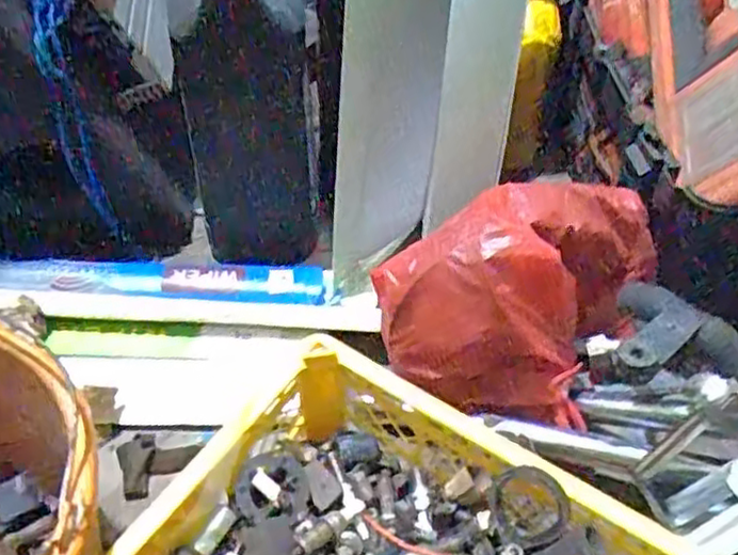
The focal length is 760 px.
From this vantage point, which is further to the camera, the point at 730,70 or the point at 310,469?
the point at 730,70

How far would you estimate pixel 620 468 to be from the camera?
23.16 inches

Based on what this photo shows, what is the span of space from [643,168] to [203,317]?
38.9 centimetres

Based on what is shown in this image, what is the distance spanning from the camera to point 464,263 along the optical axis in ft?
1.827

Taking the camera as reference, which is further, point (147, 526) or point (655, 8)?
point (655, 8)

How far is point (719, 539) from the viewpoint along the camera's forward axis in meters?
0.467

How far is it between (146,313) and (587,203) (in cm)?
38.2

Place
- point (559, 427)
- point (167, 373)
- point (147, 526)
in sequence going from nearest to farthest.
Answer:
point (147, 526) < point (559, 427) < point (167, 373)

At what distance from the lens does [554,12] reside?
2.462 feet

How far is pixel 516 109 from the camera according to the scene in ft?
2.658

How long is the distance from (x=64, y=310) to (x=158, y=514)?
267 millimetres

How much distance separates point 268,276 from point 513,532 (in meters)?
0.325

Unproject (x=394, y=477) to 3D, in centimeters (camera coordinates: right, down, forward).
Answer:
(1.8, 14.7, 55.7)

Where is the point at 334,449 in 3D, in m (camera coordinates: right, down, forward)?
(-0.026, 0.128, 0.564)

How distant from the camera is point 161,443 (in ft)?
2.060

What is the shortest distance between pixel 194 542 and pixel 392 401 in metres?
0.163

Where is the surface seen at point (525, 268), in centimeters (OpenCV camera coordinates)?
(11.1, -0.6, 54.0)

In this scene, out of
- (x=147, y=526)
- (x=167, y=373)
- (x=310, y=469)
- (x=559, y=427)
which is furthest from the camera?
(x=167, y=373)

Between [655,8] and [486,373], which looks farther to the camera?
[655,8]

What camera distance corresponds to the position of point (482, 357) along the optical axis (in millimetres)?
584

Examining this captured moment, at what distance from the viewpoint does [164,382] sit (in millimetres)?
662

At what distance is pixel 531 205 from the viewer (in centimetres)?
56.4

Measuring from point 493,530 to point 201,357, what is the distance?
31.2 cm
